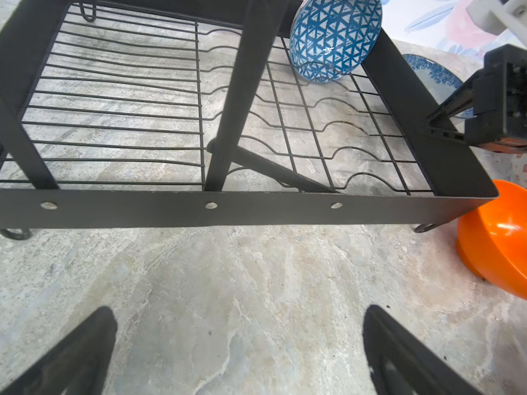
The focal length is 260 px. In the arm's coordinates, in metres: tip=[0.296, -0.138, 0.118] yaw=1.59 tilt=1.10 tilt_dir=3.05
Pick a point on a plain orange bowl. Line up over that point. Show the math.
Plain orange bowl: at (520, 248)
Where the gripper would land: (203, 345)
Offset right in the image ≈ 0.321 m
Offset up in the image ≈ 0.080 m
Image right, in the arm's axes = (cos(yaw), sin(yaw)) = (cos(1.59), sin(1.59)) = (-0.019, 1.000)
Image up, in the arm's axes = (-sin(yaw), cos(yaw)) = (-1.000, -0.019)
Move = offset right × image right + offset up × image up = 0.321 × (-0.019, 1.000) + 0.080 × (-1.000, -0.019) = (-0.086, 0.319) m
New position = tip + move = (0.296, -0.138) + (-0.086, 0.319) = (0.210, 0.181) m
Length of the move = √((-0.086)² + 0.319²) = 0.330 m
Already lined up (within 0.02 m)? 0.330 ≥ 0.02, so no
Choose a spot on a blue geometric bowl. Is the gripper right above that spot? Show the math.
Blue geometric bowl: at (337, 21)
Where the gripper would land: (203, 345)
Offset right in the image ≈ 0.143 m
Offset up in the image ≈ 0.333 m
Image right, in the arm's axes = (cos(yaw), sin(yaw)) = (cos(1.59), sin(1.59)) = (-0.019, 1.000)
Image up, in the arm's axes = (-sin(yaw), cos(yaw)) = (-1.000, -0.019)
Move = offset right × image right + offset up × image up = 0.143 × (-0.019, 1.000) + 0.333 × (-1.000, -0.019) = (-0.336, 0.137) m
New position = tip + move = (0.296, -0.138) + (-0.336, 0.137) = (-0.040, -0.001) m
Length of the move = √((-0.336)² + 0.137²) = 0.363 m
Lined up (within 0.02 m)? 0.363 ≥ 0.02, so no
